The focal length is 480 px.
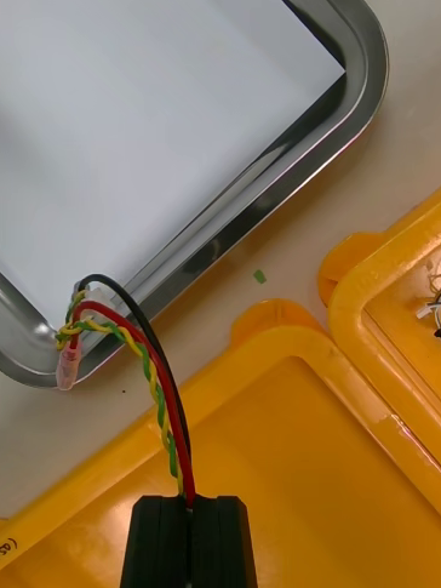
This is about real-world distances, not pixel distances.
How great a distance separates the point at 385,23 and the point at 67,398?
27.8cm

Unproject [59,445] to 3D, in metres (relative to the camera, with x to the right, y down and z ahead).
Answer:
(-0.106, 0.100, 0.312)

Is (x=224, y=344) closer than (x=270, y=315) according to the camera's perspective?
No

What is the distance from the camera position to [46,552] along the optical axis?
334mm

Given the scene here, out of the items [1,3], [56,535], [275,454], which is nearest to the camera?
[1,3]

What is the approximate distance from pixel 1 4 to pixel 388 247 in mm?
225

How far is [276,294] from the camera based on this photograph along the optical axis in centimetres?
27.9

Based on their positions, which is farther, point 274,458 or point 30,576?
point 30,576

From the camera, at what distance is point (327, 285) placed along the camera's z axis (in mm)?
269

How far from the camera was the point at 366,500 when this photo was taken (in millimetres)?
315

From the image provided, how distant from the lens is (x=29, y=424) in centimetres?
30.8

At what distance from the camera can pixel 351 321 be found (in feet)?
0.693

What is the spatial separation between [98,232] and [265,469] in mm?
181

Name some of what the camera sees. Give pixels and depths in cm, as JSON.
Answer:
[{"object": "yellow bin", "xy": [313, 473], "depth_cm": 31.0}]

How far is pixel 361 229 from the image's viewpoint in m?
0.267

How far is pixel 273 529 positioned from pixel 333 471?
0.194ft

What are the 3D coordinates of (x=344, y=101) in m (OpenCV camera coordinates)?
(0.059, -0.091, 0.227)

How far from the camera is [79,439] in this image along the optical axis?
0.311m
